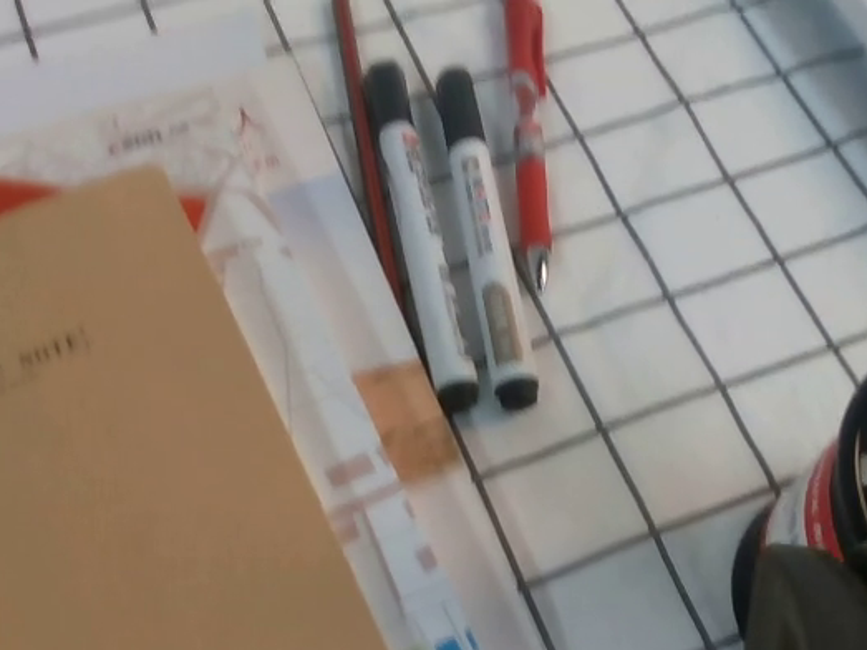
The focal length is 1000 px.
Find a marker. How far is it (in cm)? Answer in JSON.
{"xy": [508, 349], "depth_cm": 34.2}
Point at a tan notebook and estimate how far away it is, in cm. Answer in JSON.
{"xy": [154, 629], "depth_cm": 27.8}
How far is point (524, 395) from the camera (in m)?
0.34
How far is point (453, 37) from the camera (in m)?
0.42
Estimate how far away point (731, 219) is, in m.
0.39
